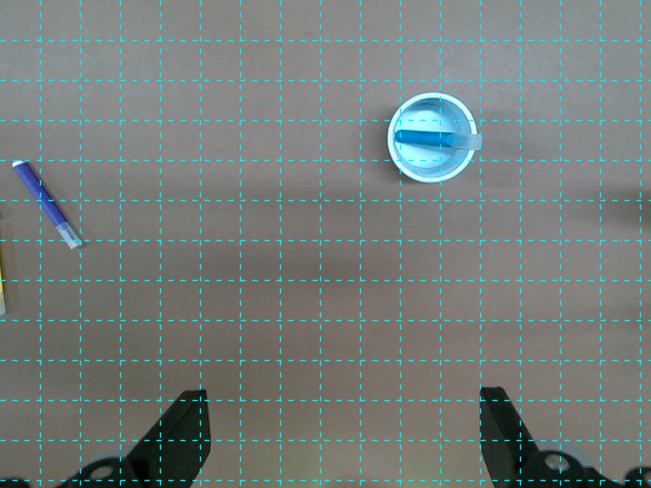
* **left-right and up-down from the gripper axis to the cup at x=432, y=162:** 0.084 m to the right / 0.094 m up
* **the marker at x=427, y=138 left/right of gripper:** right
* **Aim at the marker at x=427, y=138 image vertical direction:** up
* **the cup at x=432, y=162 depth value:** 0.560 m
